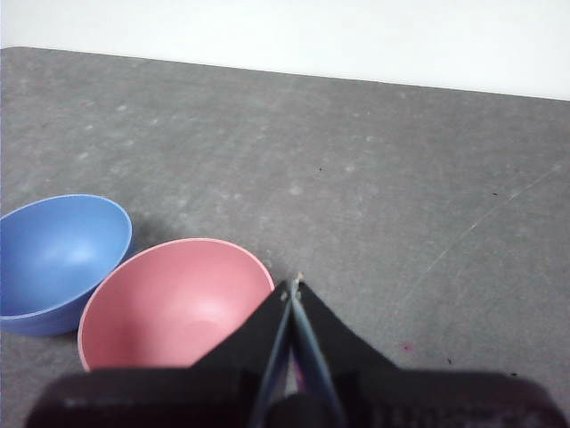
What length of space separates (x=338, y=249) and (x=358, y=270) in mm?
35

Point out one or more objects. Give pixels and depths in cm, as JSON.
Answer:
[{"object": "red bowl", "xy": [174, 302], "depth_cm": 37.2}]

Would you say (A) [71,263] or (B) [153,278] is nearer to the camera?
(B) [153,278]

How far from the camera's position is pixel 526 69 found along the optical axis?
675 millimetres

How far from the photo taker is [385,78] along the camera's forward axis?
74.3 cm

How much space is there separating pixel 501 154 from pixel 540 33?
23.0 centimetres

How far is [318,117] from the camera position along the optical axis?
0.657 m

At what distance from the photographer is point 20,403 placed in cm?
32.8

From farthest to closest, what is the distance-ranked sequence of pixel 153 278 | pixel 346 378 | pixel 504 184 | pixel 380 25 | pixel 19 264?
pixel 380 25 → pixel 504 184 → pixel 19 264 → pixel 153 278 → pixel 346 378

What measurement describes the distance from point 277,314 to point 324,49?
71.2 cm

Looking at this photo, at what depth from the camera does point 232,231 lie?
0.470m

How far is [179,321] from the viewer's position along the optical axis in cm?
37.0

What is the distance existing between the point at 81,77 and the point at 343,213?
0.597 meters

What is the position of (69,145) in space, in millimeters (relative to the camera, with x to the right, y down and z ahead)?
(-330, -100, 599)

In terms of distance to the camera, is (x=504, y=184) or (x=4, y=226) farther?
(x=504, y=184)

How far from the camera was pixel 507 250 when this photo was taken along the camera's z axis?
443 millimetres

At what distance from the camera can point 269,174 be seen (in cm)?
54.8

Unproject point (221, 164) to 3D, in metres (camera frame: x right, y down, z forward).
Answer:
(-0.100, -0.068, 0.564)
